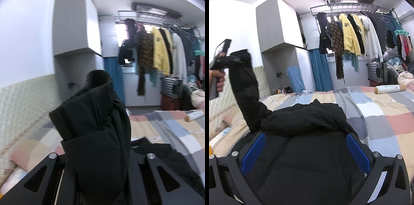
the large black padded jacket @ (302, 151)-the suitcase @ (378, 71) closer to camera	large black padded jacket
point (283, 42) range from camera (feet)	3.6
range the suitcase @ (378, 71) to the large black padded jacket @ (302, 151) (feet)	6.2
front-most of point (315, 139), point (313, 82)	point (315, 139)
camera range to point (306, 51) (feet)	6.2
